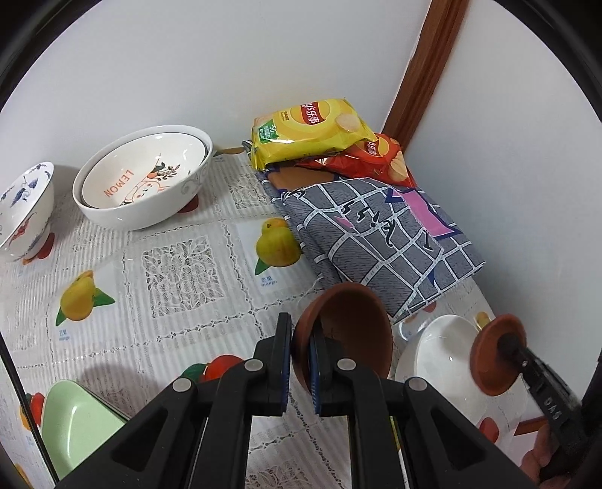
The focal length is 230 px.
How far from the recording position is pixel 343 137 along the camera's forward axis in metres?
0.292

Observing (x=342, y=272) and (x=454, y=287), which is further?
(x=454, y=287)

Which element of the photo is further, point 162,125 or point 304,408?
point 162,125

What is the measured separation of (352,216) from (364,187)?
5.7cm

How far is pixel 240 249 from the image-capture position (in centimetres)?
25.2

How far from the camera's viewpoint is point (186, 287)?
0.213m

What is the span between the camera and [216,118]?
0.317 m

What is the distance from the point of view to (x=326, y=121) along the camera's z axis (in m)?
0.289

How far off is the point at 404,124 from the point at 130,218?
0.584 meters

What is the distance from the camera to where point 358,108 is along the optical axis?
16.34 inches

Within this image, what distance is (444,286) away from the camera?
0.864ft

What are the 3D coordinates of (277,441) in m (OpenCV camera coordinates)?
(-0.017, 0.152, 0.152)

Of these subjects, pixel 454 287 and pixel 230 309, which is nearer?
pixel 230 309

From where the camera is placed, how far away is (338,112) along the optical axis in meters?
0.289

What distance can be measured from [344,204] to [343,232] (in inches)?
2.56

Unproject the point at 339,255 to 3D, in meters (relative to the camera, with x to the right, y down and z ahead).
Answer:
(0.040, -0.006, 0.216)

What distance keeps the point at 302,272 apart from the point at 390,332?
0.146 meters

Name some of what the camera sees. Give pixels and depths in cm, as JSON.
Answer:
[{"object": "desk", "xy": [181, 271], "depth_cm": 22.0}]
